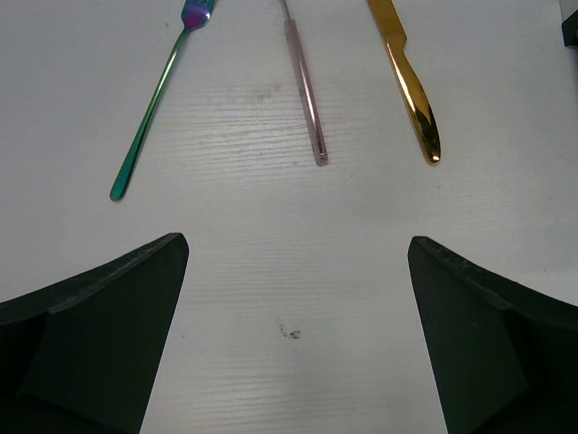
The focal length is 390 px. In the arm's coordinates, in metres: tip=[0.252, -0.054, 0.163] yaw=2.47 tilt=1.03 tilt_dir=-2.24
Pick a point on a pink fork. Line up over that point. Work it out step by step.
Pink fork: pixel (301, 66)
Where the gripper would land: (302, 251)
Error right in the image ~ -0.003 m
Error up in the image ~ 0.144 m
Image right, in the arm's axes = (cos(yaw), sin(yaw)) = (cos(2.47), sin(2.47)) = (-0.783, 0.622)
Image up, in the arm's axes = (-sin(yaw), cos(yaw)) = (-0.622, -0.783)
Move = error right * image right + error up * image up = -0.003 * (-0.783, 0.622) + 0.144 * (-0.622, -0.783) = (-0.087, -0.115) m
Target = tip + move = (0.252, -0.054) + (-0.087, -0.115) = (0.165, -0.169) m
Distance to move = sqrt((-0.087)**2 + (-0.115)**2) = 0.144 m
Lined up before the move (within 0.02 m)? 0.144 >= 0.02, so no
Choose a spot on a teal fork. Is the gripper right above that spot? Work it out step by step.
Teal fork: pixel (143, 133)
Where the gripper would land: (302, 251)
Error right in the image ~ -0.128 m
Error up in the image ~ 0.091 m
Image right, in the arm's axes = (cos(yaw), sin(yaw)) = (cos(2.47), sin(2.47)) = (-0.783, 0.622)
Image up, in the arm's axes = (-sin(yaw), cos(yaw)) = (-0.622, -0.783)
Move = error right * image right + error up * image up = -0.128 * (-0.783, 0.622) + 0.091 * (-0.622, -0.783) = (0.044, -0.151) m
Target = tip + move = (0.252, -0.054) + (0.044, -0.151) = (0.296, -0.205) m
Distance to move = sqrt(0.044**2 + (-0.151)**2) = 0.157 m
Lined up (within 0.02 m)? 0.157 >= 0.02, so no
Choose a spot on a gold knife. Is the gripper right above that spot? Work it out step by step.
Gold knife: pixel (401, 61)
Where the gripper would land: (302, 251)
Error right in the image ~ 0.077 m
Error up in the image ~ 0.149 m
Image right, in the arm's axes = (cos(yaw), sin(yaw)) = (cos(2.47), sin(2.47)) = (-0.783, 0.622)
Image up, in the arm's axes = (-sin(yaw), cos(yaw)) = (-0.622, -0.783)
Move = error right * image right + error up * image up = 0.077 * (-0.783, 0.622) + 0.149 * (-0.622, -0.783) = (-0.153, -0.069) m
Target = tip + move = (0.252, -0.054) + (-0.153, -0.069) = (0.099, -0.123) m
Distance to move = sqrt((-0.153)**2 + (-0.069)**2) = 0.168 m
Lined up (within 0.02 m)? 0.168 >= 0.02, so no
